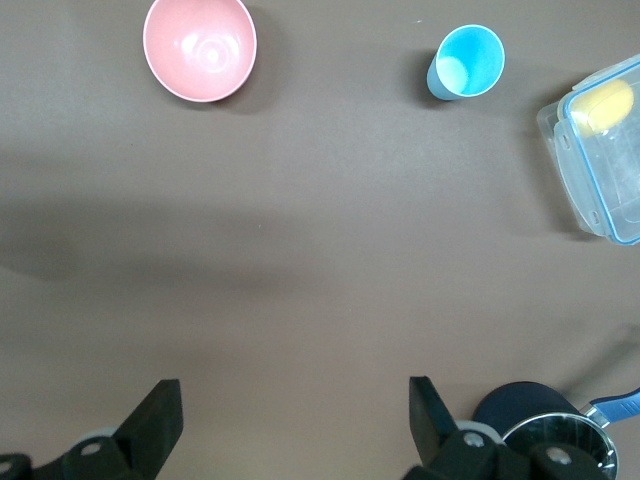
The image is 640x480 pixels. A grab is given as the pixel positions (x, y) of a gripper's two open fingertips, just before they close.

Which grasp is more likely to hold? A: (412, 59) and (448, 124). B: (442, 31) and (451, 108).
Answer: B

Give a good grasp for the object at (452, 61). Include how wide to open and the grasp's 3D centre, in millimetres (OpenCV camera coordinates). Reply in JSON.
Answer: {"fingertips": [[430, 47], [468, 105]], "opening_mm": 90, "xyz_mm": [167, -217, 506]}

